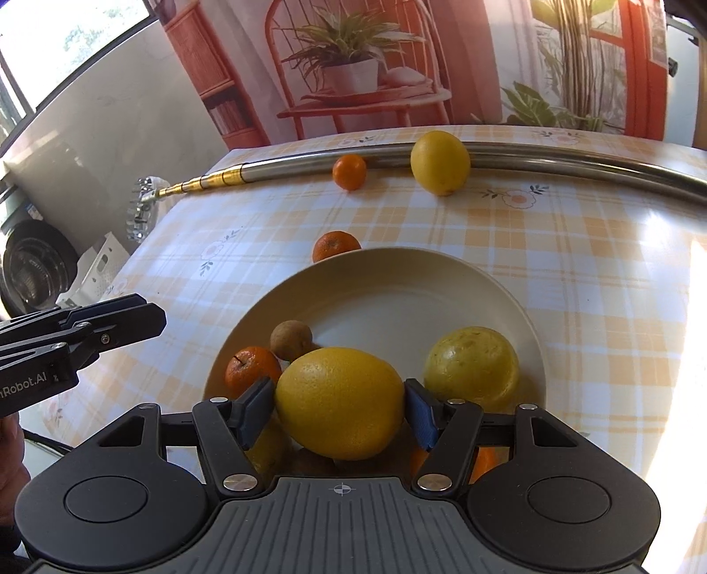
[request] Estimate, in the real 3D scene, the distance from the big yellow citrus at 340,402 to the yellow-green fruit at 473,366.
[reply] Close to 6.2 cm.
[request] Between the yellow-green fruit at 473,366 and the small brown fruit at 292,340, which is at greater depth?
[reply] It would be the small brown fruit.
[request] Looking at this photo, what's the depth of the spot at 247,215?
[reply] I'd estimate 37.6 cm.
[request] How far does the camera sit from the big yellow citrus at 340,402?
[reply] Estimated at 11.4 cm.
[request] How far does the cream bowl at 398,258 sit from the small brown fruit at 292,340?
[reply] About 8.7 cm.
[request] which is nearer, the spot at 187,400 or the spot at 458,334
[reply] Pretty sure it's the spot at 458,334.
[request] How far is the cream bowl at 398,258 from where the picture was taken?
[reply] Close to 21.6 cm.
